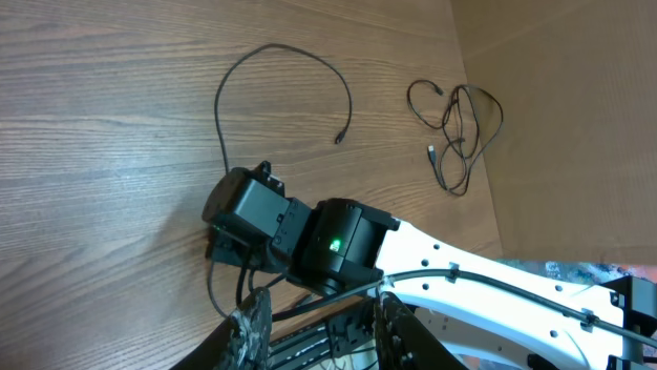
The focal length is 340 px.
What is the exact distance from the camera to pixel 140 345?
0.43 m

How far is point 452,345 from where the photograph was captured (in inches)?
16.18

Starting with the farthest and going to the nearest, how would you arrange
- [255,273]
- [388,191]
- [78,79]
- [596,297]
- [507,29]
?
[507,29], [388,191], [255,273], [78,79], [596,297]

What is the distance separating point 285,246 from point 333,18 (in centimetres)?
57.2

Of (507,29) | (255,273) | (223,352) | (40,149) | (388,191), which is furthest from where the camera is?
(507,29)

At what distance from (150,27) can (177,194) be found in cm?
24.7

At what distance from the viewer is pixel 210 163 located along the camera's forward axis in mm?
519

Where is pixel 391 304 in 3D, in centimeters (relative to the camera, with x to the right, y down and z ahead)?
(1.5, 2.9, 8.1)

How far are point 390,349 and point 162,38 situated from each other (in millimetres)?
560

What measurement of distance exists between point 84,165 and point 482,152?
942 millimetres

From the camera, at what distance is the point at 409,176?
785 mm

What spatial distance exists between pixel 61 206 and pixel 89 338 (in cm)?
16.2

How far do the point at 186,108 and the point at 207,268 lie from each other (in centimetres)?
23.8

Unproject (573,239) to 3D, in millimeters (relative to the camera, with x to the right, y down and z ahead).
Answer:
(612, 135, 842)

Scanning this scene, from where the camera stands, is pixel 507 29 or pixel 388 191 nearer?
pixel 388 191

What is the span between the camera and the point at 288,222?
0.32m

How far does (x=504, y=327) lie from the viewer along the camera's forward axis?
0.26 meters

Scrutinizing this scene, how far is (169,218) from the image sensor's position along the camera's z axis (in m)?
0.47

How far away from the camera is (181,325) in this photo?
465 mm

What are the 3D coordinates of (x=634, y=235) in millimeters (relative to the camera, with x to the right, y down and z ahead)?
(683, 114, 751)

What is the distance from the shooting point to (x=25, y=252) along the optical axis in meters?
0.38

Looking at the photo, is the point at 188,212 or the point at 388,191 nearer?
the point at 188,212
